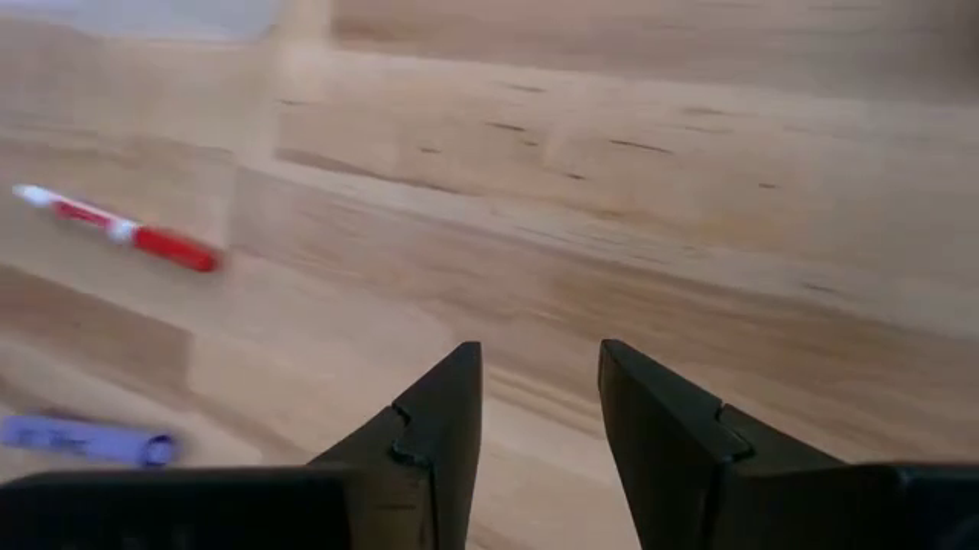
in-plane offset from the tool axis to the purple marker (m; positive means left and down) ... 0.213, 0.111
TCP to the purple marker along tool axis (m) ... 0.106
